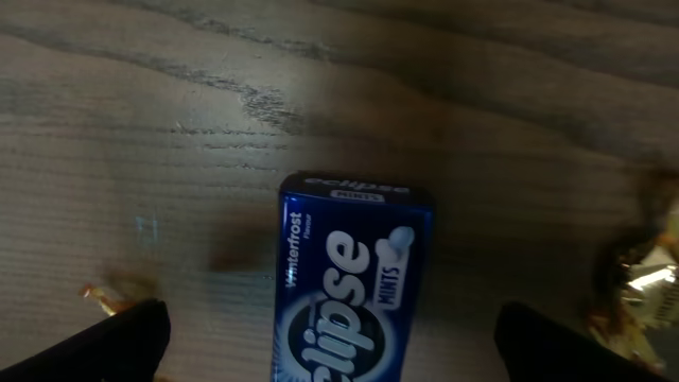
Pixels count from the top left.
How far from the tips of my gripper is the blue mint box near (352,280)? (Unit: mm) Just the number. 14
